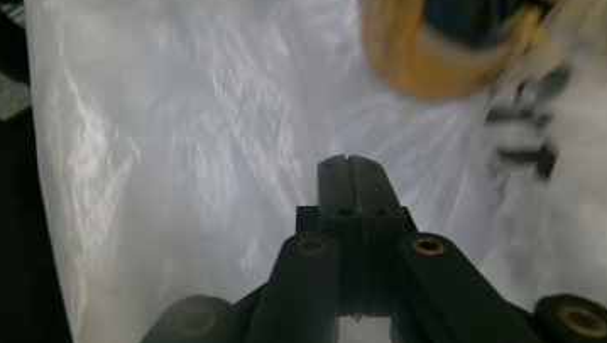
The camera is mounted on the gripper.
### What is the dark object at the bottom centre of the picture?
a black robot gripper

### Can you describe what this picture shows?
A closed black gripper is held over a crinkled, translucent white plastic sheet, with a blurry yellow object and some small dark pieces towards the right.

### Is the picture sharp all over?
No, much of it is blurry

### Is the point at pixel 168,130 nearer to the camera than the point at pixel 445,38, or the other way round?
The point at pixel 445,38.

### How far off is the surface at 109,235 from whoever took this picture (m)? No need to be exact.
About 0.17 m.

